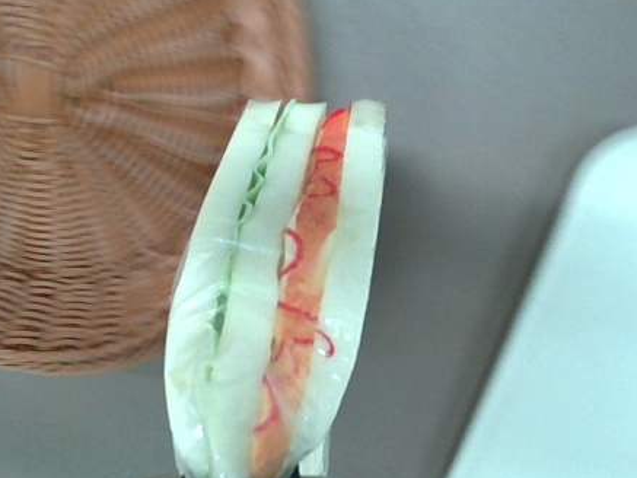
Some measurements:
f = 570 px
- the surface at (136,477) → the surface at (500,252) length: 0.283 m.
- sensor-to-sandwich located at (279,303) distance: 0.135 m.
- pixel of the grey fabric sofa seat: No grey fabric sofa seat in view.
